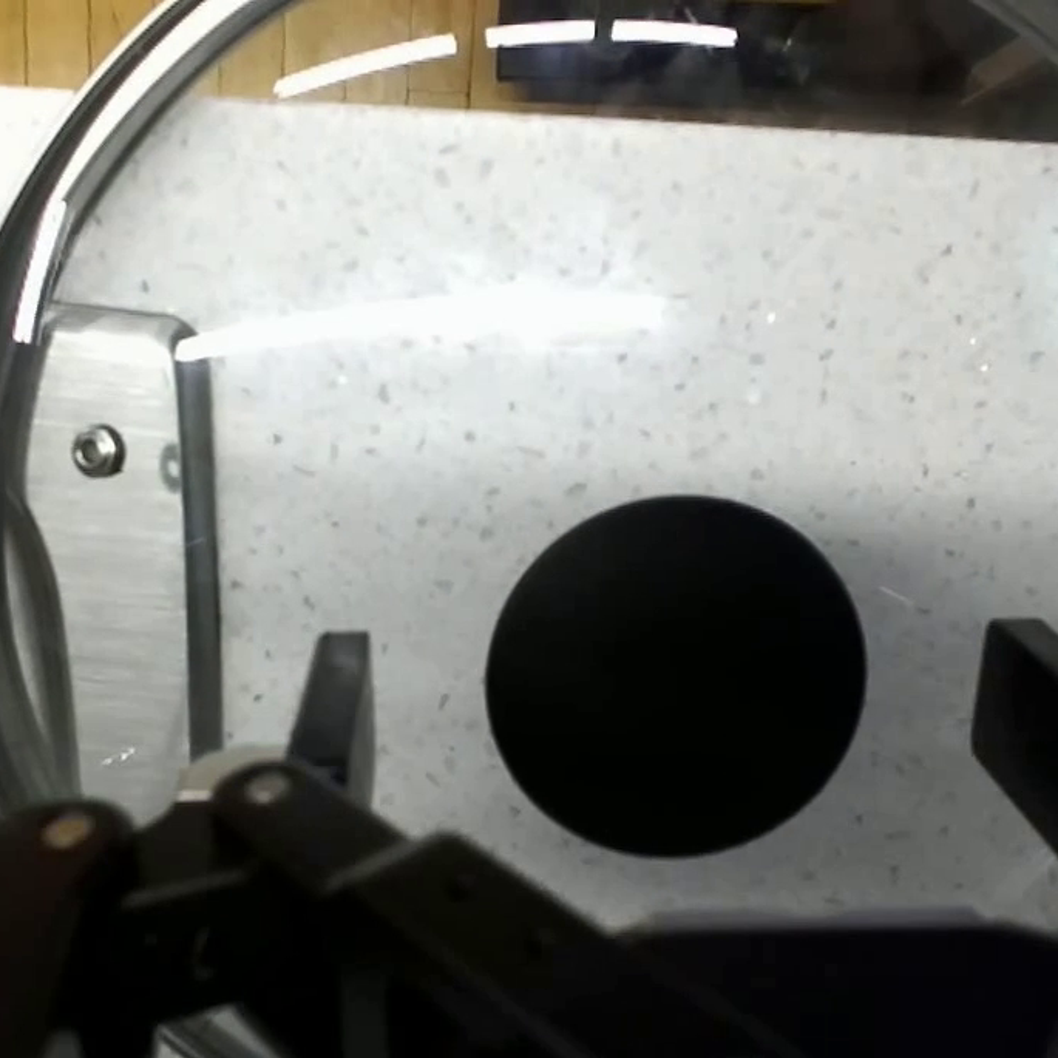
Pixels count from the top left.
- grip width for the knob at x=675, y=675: 5.7cm
